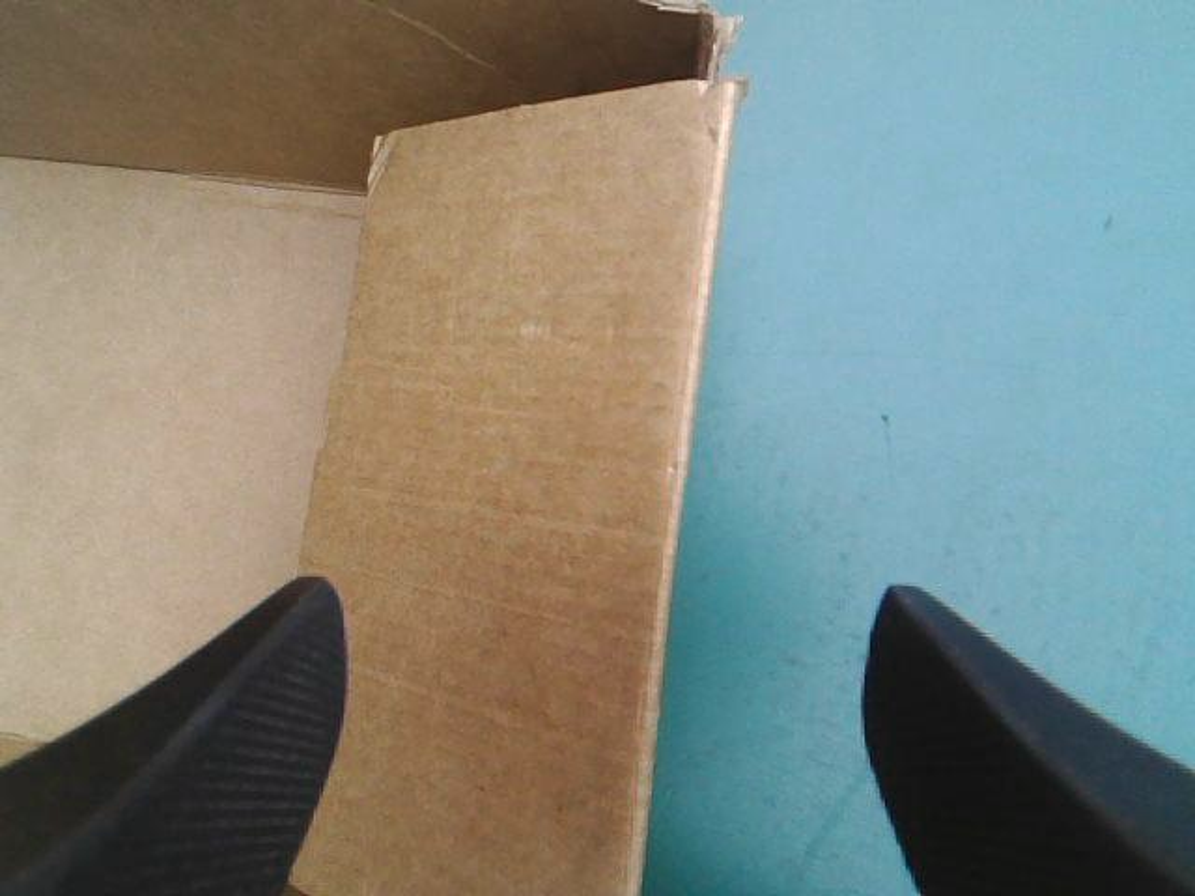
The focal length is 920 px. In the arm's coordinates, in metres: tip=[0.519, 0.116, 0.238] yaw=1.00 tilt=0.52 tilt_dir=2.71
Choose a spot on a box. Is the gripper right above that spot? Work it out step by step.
Box: at (393, 364)
Spot straight below the gripper: (615, 628)
Offset right in the picture ≈ -0.049 m
Offset up in the picture ≈ 0.050 m
Picture right, in the arm's axes = (cos(yaw), sin(yaw)) = (cos(1.00), sin(1.00)) = (0.540, 0.841)
Picture up, in the arm's axes = (-sin(yaw), cos(yaw)) = (-0.841, 0.540)
Move = offset right · picture right + offset up · picture up = -0.049 · (0.540, 0.841) + 0.050 · (-0.841, 0.540) = (-0.069, -0.014) m
Goal = tip + move = (0.519, 0.116) + (-0.069, -0.014) = (0.450, 0.102) m
Distance to move = √((-0.069)² + (-0.014)²) = 0.070 m
Lined up (within 0.02 m)? 0.070 ≥ 0.02, so no
